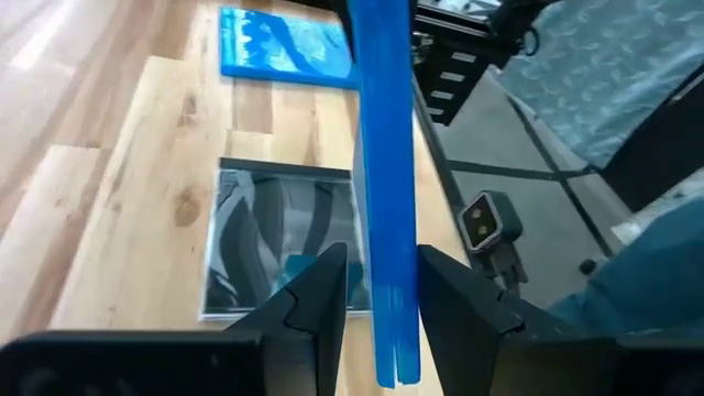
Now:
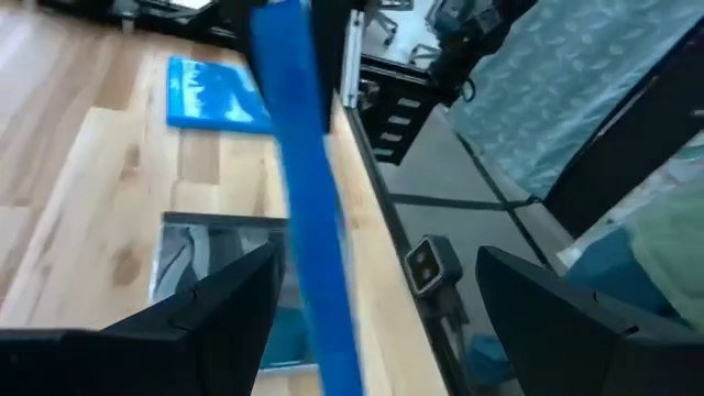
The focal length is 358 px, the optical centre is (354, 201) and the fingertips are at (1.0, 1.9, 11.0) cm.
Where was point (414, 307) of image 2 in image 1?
[468, 264]
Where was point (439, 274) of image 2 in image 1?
[497, 230]
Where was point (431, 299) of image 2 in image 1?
[485, 257]
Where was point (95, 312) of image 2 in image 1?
[161, 250]
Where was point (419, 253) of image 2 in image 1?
[475, 209]
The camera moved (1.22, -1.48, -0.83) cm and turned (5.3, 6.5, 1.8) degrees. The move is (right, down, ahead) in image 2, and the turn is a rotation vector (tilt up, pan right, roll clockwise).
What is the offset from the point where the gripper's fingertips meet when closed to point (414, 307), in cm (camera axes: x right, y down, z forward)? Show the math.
In image 1: (468, 264)
Lens distortion: small, but the shift is too small to rely on once the turn is undone
Depth by eye ≈ 34.7 cm
Right of the camera = (x - centre x) * depth / focal length = (414 - 354) * 34.7 / 358 = 5.8 cm
Down from the camera = (y - centre y) * depth / focal length = (307 - 201) * 34.7 / 358 = 10.3 cm
Offset = (right, down, depth) - fingertips = (5.8, 10.3, 34.7) - (1.0, 1.9, 11.0) = (4.8, 8.4, 23.7) cm
Would the fingertips close on that exact spot? no
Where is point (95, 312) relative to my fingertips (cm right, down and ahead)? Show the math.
In image 1: (161, 250)
Lens distortion: small, but the shift is too small to rely on once the turn is undone
Depth by eye ≈ 24.6 cm
Right of the camera ≈ -18.1 cm
Down from the camera ≈ 7.8 cm
Offset = (right, down, depth) - fingertips = (-18.1, 7.8, 24.6) - (1.0, 1.9, 11.0) = (-19.1, 5.9, 13.6) cm
Would the fingertips close on that exact spot? no
